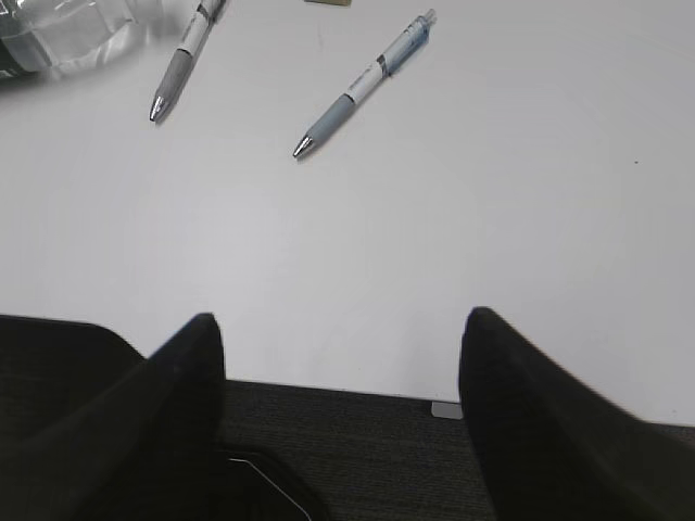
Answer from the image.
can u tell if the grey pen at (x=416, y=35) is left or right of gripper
The grey pen at (x=416, y=35)? right.
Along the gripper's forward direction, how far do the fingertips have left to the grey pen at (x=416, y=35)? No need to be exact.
0.29 m ahead.
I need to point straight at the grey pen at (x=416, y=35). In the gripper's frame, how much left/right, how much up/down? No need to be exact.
It's 0.05 m to the right and 0.05 m up.
